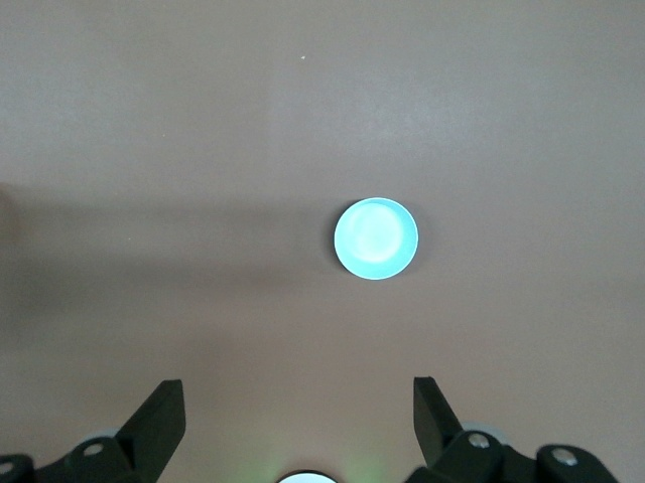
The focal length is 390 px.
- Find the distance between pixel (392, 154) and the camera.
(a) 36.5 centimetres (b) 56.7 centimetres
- (b) 56.7 centimetres
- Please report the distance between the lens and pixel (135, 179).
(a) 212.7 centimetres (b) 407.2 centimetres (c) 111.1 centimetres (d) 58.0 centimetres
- (d) 58.0 centimetres
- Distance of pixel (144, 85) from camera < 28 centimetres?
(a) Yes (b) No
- (b) No
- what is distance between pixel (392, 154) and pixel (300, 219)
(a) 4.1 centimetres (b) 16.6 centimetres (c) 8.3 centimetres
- (b) 16.6 centimetres
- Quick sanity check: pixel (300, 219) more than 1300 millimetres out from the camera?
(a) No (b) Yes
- (a) No
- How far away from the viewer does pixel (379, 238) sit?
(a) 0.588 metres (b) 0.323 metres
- (a) 0.588 metres
